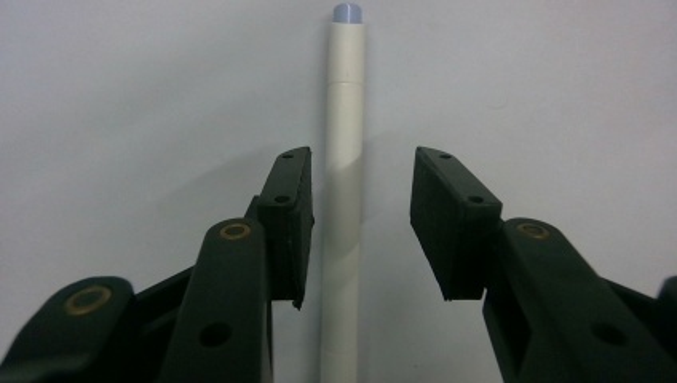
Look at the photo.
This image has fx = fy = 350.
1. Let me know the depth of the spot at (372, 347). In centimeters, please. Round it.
13 centimeters.
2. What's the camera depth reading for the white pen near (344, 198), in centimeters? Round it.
12 centimeters.
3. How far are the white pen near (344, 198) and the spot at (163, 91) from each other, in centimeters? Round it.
8 centimeters.
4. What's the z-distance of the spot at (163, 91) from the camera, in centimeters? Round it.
13 centimeters.
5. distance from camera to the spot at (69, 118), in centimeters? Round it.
13 centimeters.
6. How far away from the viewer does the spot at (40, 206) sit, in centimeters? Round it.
12 centimeters.
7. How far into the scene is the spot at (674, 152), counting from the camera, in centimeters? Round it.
14 centimeters.
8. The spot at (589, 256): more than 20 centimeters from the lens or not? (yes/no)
No.
